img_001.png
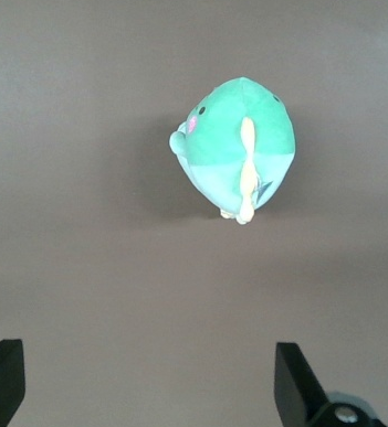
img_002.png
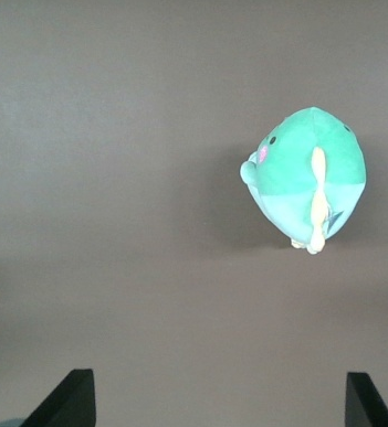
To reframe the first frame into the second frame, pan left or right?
Left.
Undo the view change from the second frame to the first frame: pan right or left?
Left.
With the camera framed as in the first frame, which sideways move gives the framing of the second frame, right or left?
Left.
